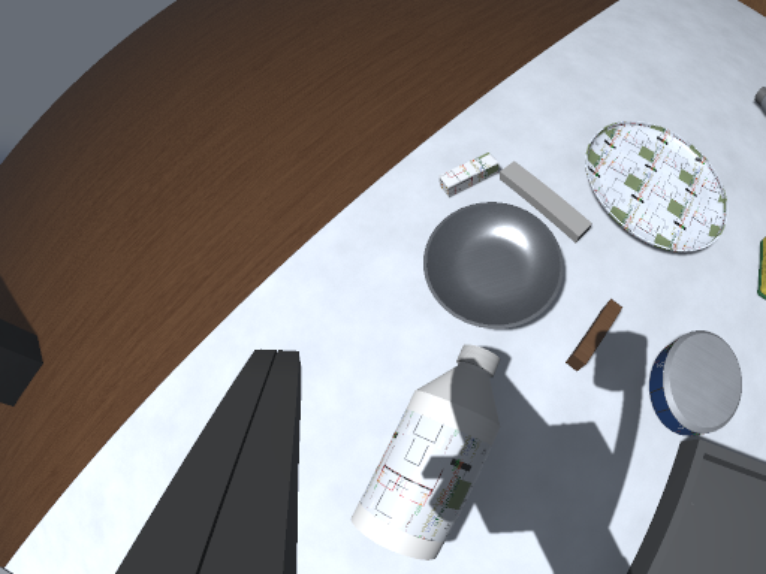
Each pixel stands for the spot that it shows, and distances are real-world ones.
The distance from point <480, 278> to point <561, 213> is 0.102 metres.
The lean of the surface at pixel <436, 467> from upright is 81 degrees.
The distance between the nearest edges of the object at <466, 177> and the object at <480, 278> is 0.032 metres.
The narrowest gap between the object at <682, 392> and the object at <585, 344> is 0.053 metres.
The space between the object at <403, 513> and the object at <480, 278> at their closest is 0.021 metres.
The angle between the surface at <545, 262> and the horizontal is 41 degrees.
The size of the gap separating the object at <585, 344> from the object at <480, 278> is 0.039 metres.
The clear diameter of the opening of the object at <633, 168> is 0.171 metres.
